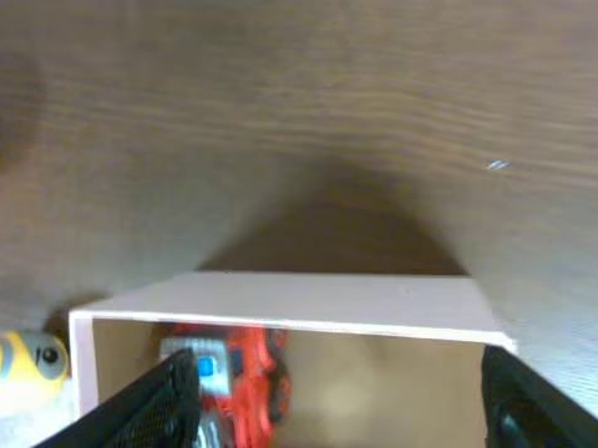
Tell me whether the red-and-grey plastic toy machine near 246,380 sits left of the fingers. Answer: yes
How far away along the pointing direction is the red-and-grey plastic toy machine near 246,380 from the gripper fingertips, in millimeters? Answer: About 94 millimeters along the axis.
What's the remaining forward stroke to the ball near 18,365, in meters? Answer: 0.128 meters ahead.
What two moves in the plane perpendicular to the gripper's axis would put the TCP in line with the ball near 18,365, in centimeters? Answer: It's 20.7 centimeters left and 12.5 centimeters down in the gripper's frame.
